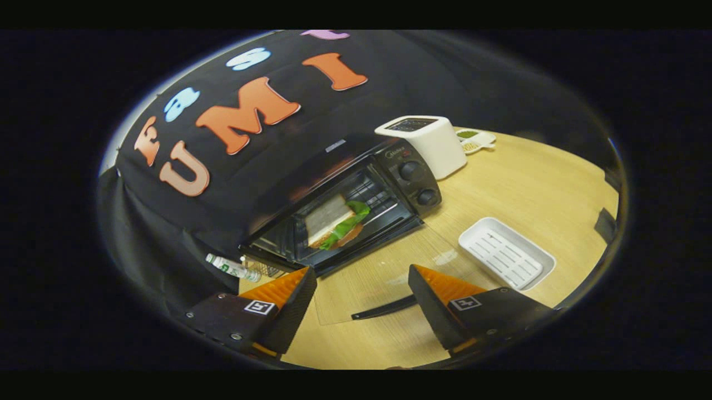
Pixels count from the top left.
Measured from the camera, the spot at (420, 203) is 0.313 metres away.
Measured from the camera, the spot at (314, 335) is 0.274 metres away.
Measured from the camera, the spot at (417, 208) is 0.323 metres away.
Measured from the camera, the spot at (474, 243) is 0.244 metres away.
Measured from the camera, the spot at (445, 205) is 0.343 metres away.
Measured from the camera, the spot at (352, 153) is 0.278 metres away.
